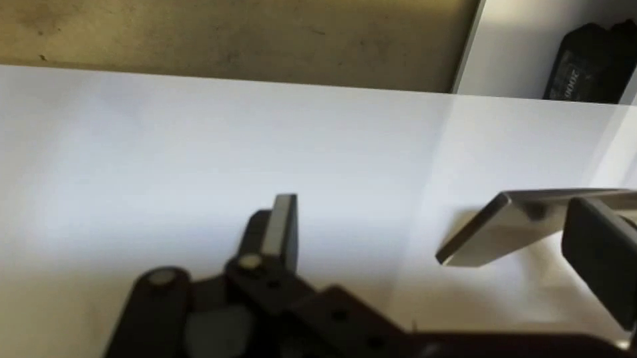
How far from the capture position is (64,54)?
92.6 centimetres

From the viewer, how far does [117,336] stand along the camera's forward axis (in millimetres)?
94

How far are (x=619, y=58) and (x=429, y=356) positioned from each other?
0.923 meters

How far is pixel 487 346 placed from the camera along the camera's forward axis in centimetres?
9.3

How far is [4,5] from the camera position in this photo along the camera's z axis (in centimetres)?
85.6

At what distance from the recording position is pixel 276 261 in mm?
120

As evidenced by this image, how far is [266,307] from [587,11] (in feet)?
3.459

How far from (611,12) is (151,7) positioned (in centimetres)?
89.6

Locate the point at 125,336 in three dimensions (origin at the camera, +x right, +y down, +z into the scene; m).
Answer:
(-0.036, 0.029, 0.094)

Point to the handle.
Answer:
(502, 235)

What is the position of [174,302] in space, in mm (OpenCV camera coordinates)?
(-29, 25, 103)

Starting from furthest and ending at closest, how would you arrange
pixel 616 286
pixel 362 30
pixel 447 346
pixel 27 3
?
pixel 362 30 → pixel 27 3 → pixel 616 286 → pixel 447 346

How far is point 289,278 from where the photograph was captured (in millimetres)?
113

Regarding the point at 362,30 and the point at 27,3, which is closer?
the point at 27,3

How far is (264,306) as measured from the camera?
0.103m

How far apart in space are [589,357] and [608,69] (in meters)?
0.884

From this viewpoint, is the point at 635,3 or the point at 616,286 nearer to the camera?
the point at 616,286

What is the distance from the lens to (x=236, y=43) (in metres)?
0.982
